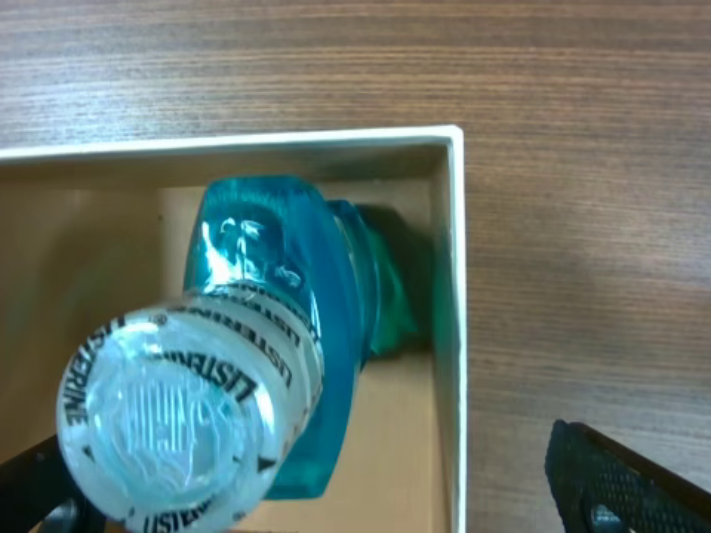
- the surface at column 298, row 123 range from camera: 230 mm.
- the surface at column 495, row 270 camera range: 227 mm.
- point-to-point distance the surface at column 68, row 46–the surface at column 440, row 475: 284 mm.
- the surface at column 480, row 190 depth (from camera): 225 mm.
